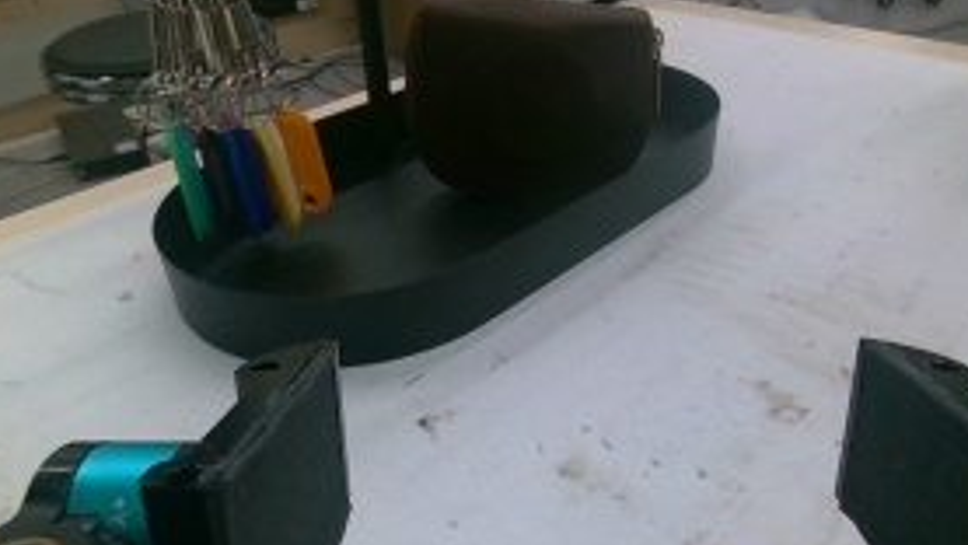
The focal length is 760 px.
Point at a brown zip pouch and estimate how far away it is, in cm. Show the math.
Location: (529, 92)
Opposite edges: (407, 96), (658, 96)
Span in pixels = 658 - 407 = 251 px
Actual span ≈ 11.0 cm
Depth = focal length · actual span / span in pixels = 760 · 11.0 / 251 = 33.3 cm
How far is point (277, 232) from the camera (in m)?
0.35
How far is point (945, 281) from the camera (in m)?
0.30
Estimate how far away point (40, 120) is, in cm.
206.5
